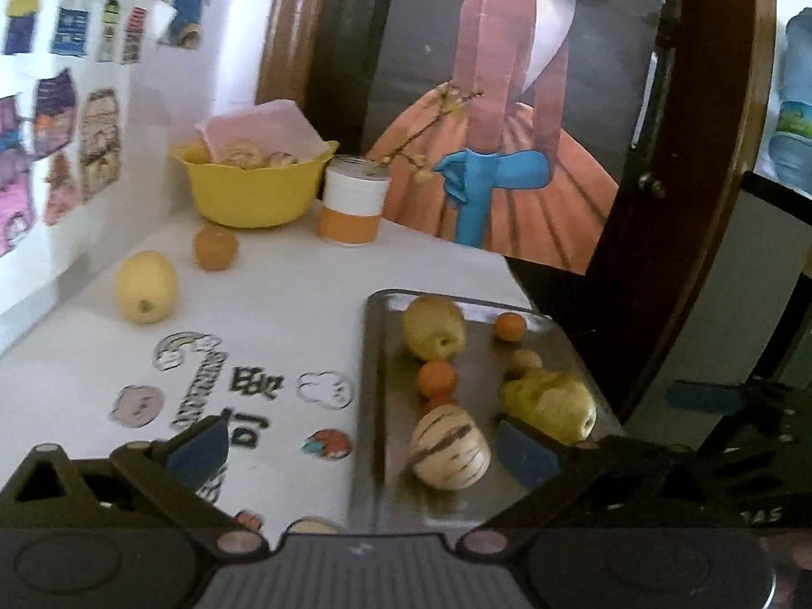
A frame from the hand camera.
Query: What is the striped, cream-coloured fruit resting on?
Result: The striped fruit is on the metal tray.
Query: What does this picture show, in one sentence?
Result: A robot gripper reaches over a white tabletop where fruit sits on a metal tray, with a yellow basket further back.
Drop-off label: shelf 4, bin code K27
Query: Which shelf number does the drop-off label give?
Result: Shelf 4
Query: Does the striped melon @ [451, 454] have a width larger than 0.8 inches? Answer yes or no.
Result: yes
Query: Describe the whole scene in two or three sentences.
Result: A dark gripper is in the foreground above a white table printed with cartoon stickers and lettering. A metal tray on the table holds several yellow, orange and striped fruits, while two more round fruits, a yellow basket and a white and orange container sit nearby. Behind the table are a dark door with a large picture of a figure in an orange skirt, and a wall with colourful drawings.
